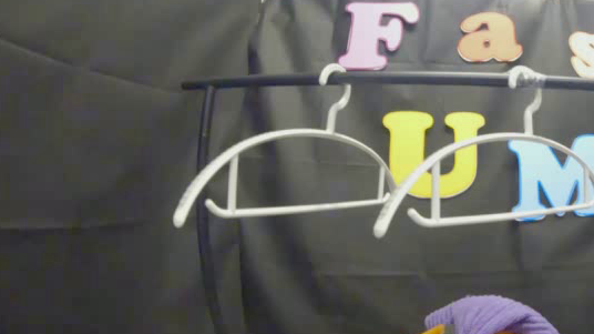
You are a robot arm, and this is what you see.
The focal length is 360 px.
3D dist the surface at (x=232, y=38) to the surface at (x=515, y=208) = 118.8cm
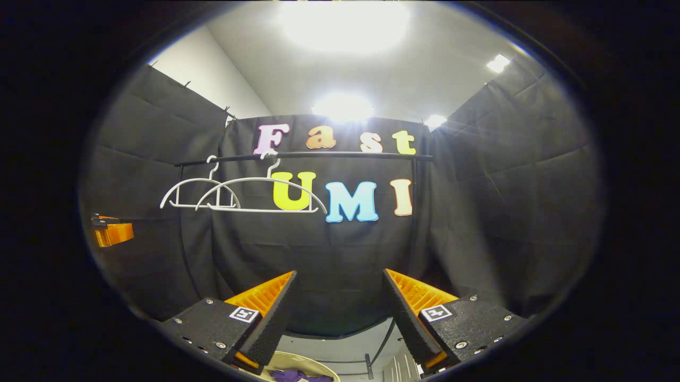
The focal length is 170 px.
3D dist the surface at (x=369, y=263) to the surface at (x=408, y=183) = 70.9cm
